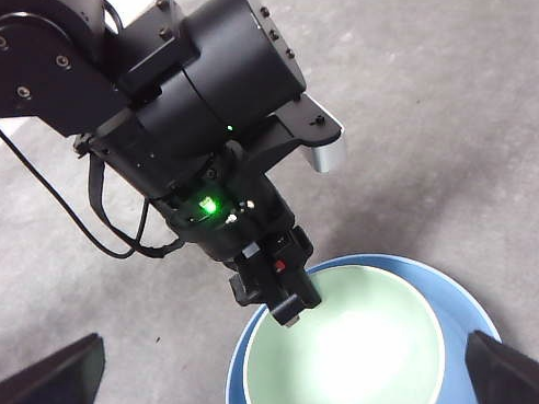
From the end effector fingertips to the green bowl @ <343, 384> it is 0.258 m.
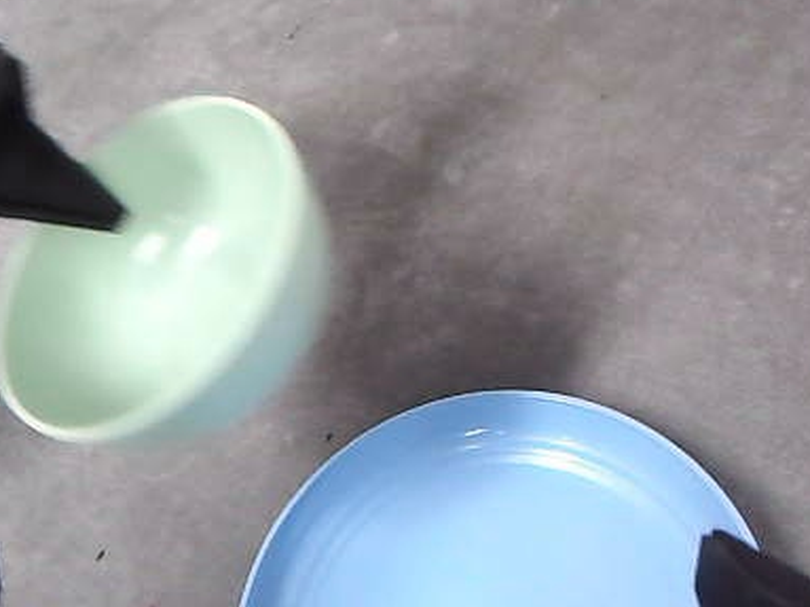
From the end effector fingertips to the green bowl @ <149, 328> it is 0.281 m.
